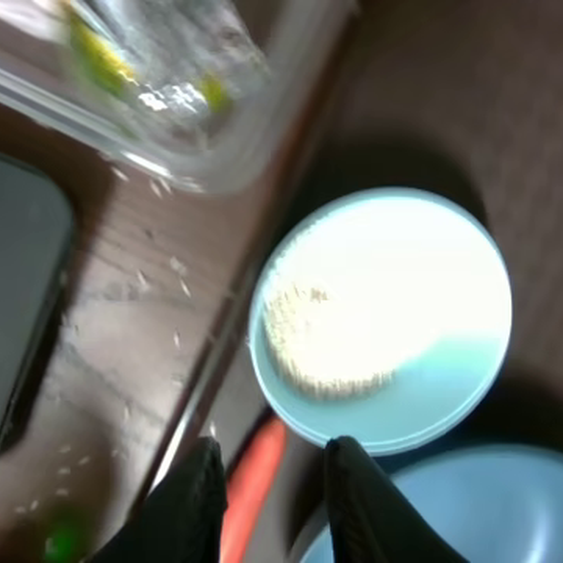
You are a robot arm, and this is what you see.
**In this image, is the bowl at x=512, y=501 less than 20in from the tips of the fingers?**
Yes

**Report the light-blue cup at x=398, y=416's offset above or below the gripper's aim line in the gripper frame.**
Down: 3.9in

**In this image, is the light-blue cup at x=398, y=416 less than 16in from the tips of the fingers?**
Yes

